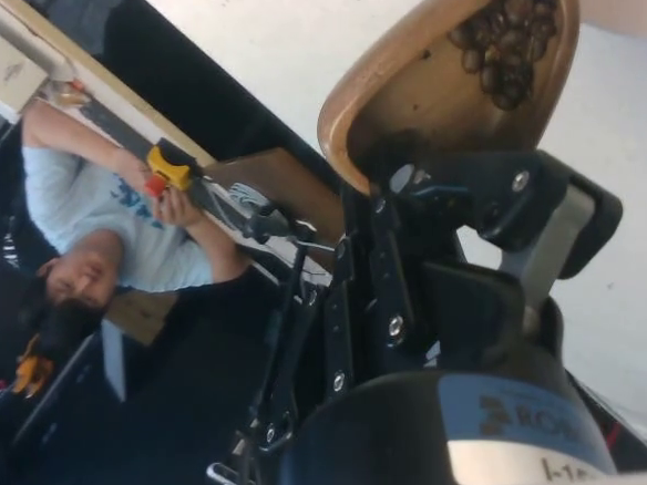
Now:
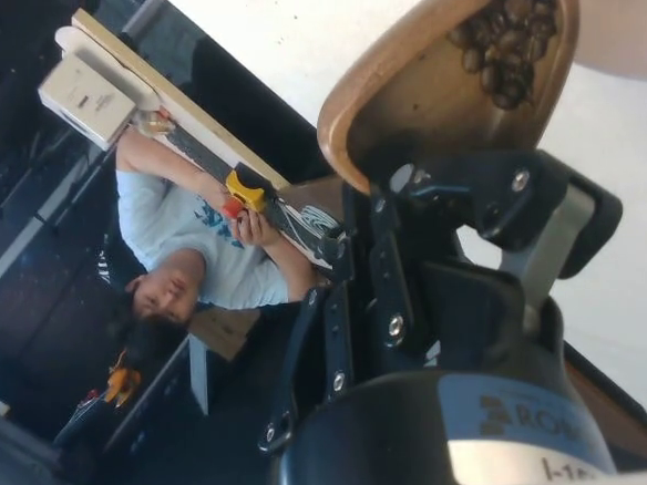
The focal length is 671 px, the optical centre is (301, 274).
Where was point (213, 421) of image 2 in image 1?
[131, 409]
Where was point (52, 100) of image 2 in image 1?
out of view
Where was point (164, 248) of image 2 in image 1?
[78, 229]
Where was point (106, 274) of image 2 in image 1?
[14, 257]
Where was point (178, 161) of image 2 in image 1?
[93, 136]
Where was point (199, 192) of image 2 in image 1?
[116, 170]
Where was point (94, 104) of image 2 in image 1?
[2, 74]
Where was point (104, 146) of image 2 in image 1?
[13, 119]
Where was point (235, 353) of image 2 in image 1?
[153, 338]
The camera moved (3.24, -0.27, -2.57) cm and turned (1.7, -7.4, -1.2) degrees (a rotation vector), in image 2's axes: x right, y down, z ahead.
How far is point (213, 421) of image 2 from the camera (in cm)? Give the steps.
Match in image 1: (131, 409)
Lens distortion: small
With the camera's turn undone = (131, 409) rotated by (-1.7, 7.4, 1.2) degrees = (217, 424)
Parallax in x = 217 - 213 = 4 px, too small to triangulate
Depth ≈ 361.9 cm
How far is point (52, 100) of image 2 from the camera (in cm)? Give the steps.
Match in image 1: out of view, so can't triangulate
Depth ≈ 121.6 cm
